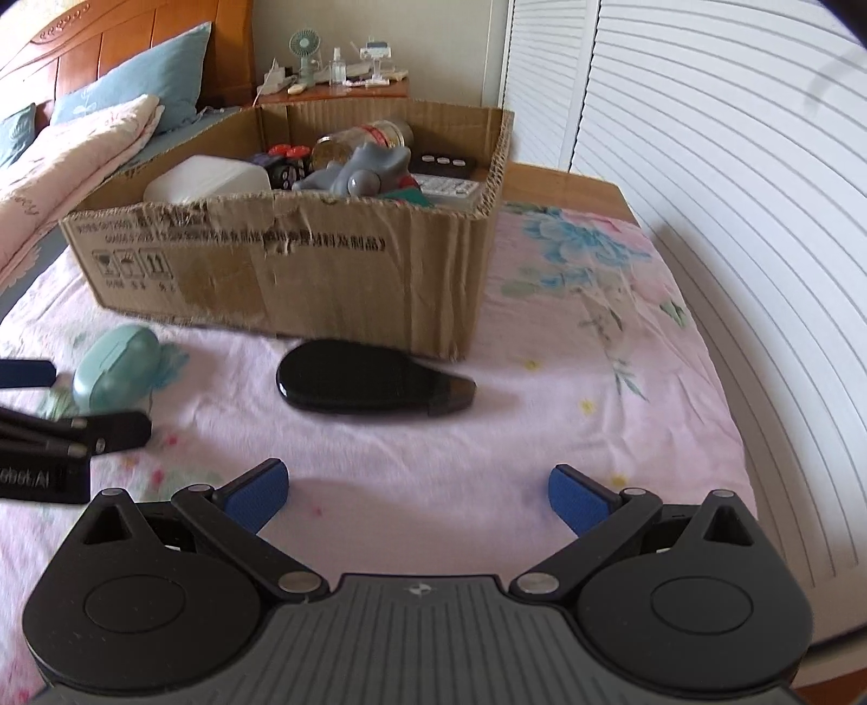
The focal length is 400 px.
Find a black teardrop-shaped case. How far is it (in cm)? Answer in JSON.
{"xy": [323, 375], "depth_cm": 17.0}
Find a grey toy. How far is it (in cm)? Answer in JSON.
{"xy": [377, 170], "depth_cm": 18.6}
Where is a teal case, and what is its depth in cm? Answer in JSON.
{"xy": [115, 373], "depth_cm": 15.6}
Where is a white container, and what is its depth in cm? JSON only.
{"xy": [200, 177], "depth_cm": 21.2}
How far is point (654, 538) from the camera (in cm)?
7.6
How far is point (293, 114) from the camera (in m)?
0.320
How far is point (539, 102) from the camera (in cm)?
83.2
